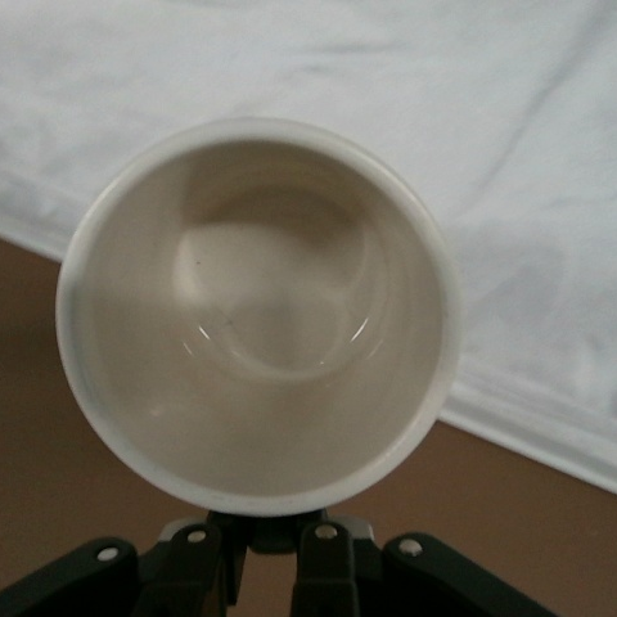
How wide is the cup, for grasping purposes? 10.2 centimetres.
Which of these is closer to the viewer: the white cloth or the cup? The cup.
